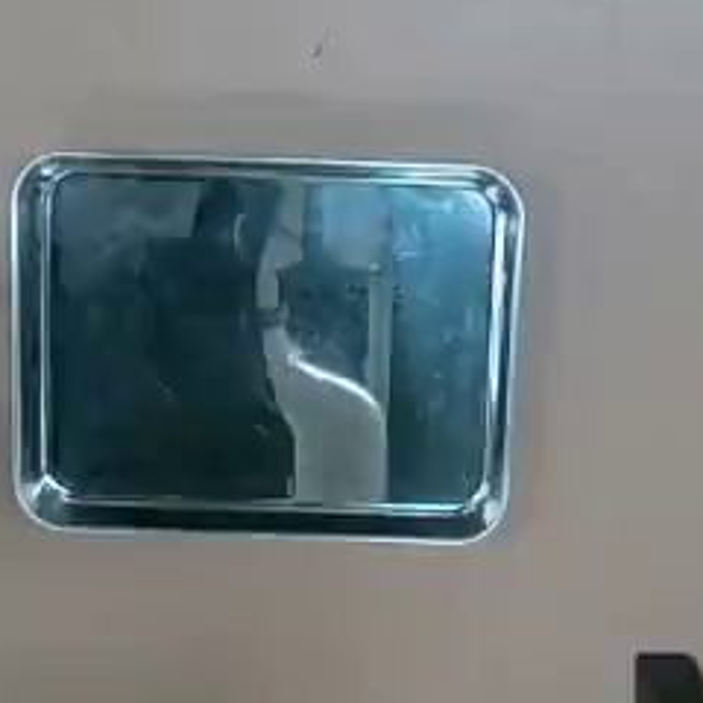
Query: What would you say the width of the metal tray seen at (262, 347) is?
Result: 10.5 inches.
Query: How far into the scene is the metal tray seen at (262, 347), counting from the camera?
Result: 24.0 inches.
